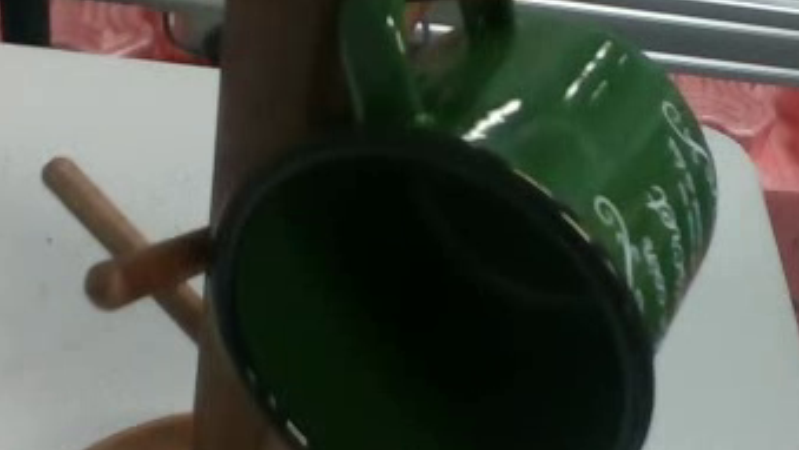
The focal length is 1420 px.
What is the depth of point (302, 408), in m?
0.304
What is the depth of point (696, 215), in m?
0.295
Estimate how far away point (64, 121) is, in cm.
62.9
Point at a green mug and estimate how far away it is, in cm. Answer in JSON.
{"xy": [446, 290], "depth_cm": 34.7}
